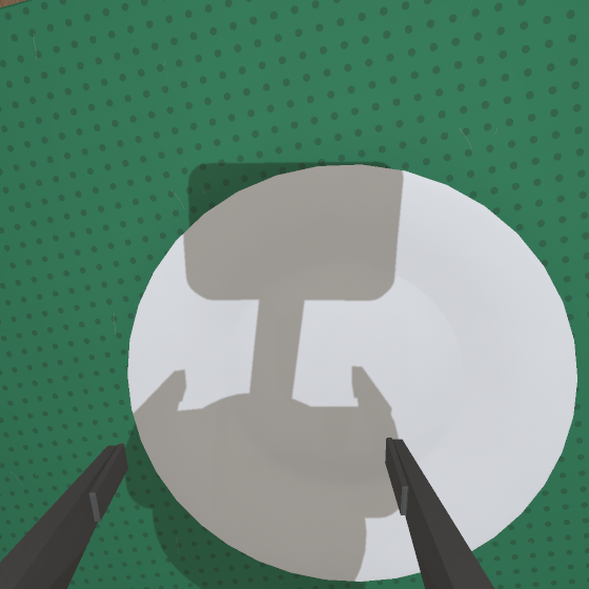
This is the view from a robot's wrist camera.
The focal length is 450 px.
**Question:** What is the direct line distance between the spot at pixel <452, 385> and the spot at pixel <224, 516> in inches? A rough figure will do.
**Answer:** 6 inches

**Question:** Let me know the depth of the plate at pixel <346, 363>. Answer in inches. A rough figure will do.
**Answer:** 11 inches

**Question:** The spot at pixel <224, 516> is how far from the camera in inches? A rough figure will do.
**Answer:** 11 inches

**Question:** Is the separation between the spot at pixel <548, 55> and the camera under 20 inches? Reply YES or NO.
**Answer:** YES

